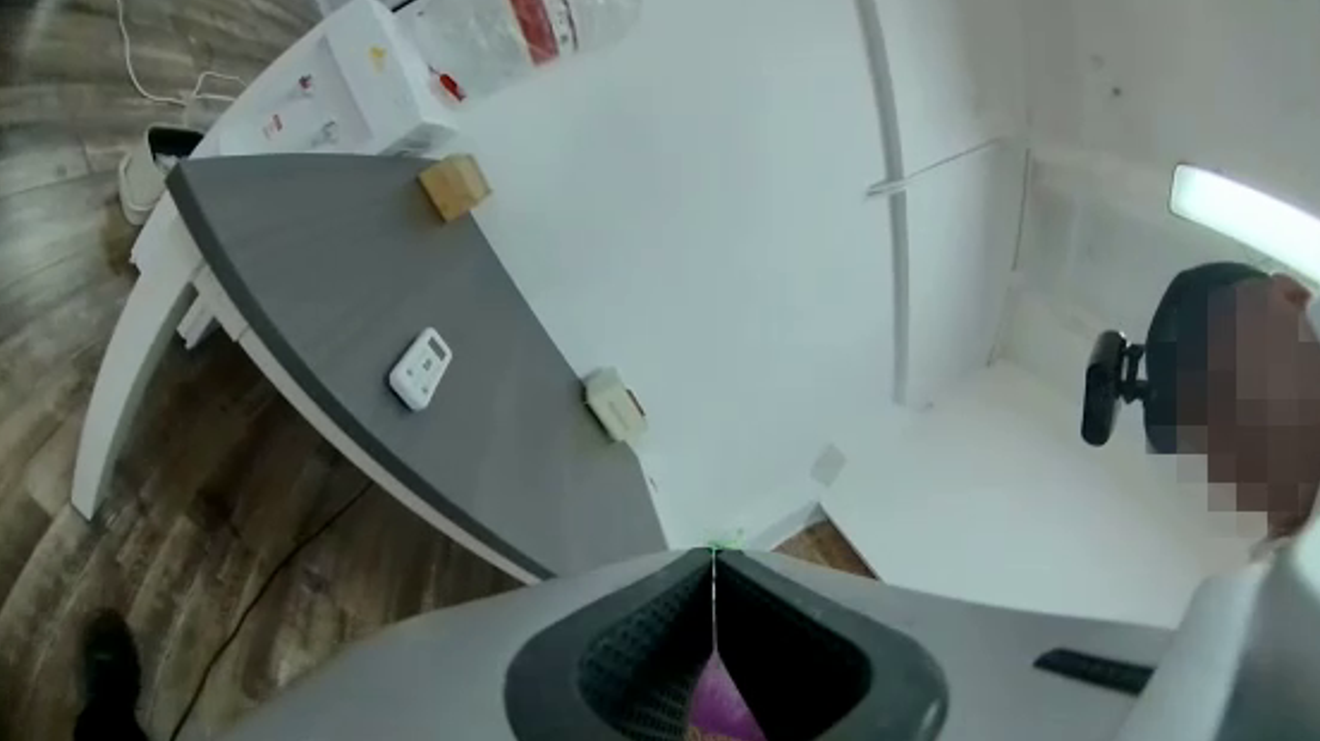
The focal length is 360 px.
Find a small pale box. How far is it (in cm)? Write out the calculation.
Pixel: (613, 405)
Edge pixels: (588, 374), (639, 438)
Apparent size = sqrt((639 - 588)^2 + (438 - 374)^2) = 82 px
True size: about 25.6 cm
Distance = focal length * true size / apparent size = 360 * 25.6 / 82 = 112.4 cm
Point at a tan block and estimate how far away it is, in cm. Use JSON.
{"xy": [450, 192], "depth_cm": 57.5}
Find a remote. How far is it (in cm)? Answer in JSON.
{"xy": [419, 369], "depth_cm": 32.6}
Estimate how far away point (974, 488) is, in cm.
162.8
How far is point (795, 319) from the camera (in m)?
1.357
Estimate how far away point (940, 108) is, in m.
1.055
